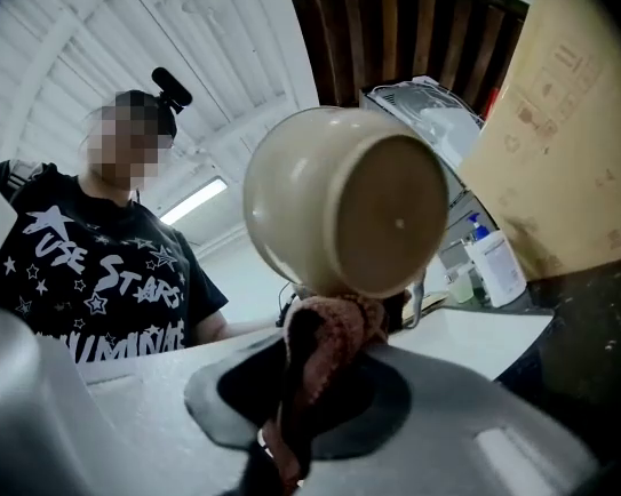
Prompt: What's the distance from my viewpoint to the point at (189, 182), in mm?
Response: 1821 millimetres.

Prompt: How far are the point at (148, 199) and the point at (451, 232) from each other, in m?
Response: Around 3.036 metres, point to point.

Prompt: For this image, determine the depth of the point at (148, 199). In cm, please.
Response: Somewhere near 167.2 centimetres.

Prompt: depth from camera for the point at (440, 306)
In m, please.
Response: Maybe 0.519 metres.

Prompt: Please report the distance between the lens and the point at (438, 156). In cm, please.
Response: The camera is 64.2 centimetres from the point at (438, 156).

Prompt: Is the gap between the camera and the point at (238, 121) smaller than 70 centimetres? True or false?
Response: false

